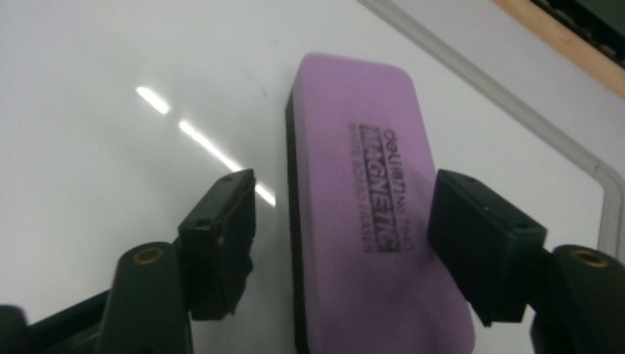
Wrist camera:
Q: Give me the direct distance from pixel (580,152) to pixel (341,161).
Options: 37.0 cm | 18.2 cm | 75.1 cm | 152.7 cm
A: 18.2 cm
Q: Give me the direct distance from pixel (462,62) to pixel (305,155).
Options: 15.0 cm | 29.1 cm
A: 15.0 cm
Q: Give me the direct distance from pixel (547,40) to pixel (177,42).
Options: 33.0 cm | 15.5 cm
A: 33.0 cm
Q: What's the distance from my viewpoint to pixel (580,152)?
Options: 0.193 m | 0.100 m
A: 0.193 m
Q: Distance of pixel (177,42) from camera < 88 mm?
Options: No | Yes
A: No
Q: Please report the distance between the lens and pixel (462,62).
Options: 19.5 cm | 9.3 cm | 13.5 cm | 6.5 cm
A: 19.5 cm
